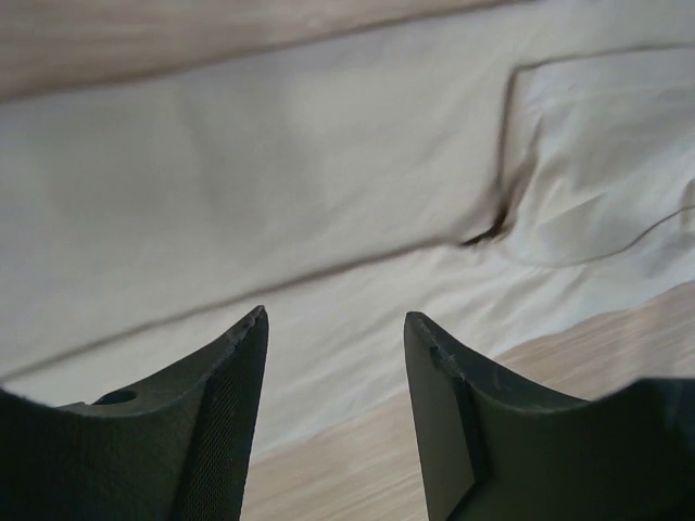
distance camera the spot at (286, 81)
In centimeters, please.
From where the picture was taken, the spot at (286, 81) is about 17.6 cm away.
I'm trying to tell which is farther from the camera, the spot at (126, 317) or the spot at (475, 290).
Comparing the spot at (126, 317) with the spot at (475, 290), the object at greater depth is the spot at (475, 290).
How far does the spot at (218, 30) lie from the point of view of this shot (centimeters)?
In this image, the depth of the spot at (218, 30) is roughly 15.9 cm.
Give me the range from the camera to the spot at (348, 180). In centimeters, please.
In camera coordinates, the spot at (348, 180) has a depth of 20.6 cm.
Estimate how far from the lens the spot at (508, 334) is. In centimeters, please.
The spot at (508, 334) lies at roughly 31.3 cm from the camera.
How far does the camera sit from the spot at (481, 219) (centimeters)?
Looking through the camera, the spot at (481, 219) is about 25.3 cm away.
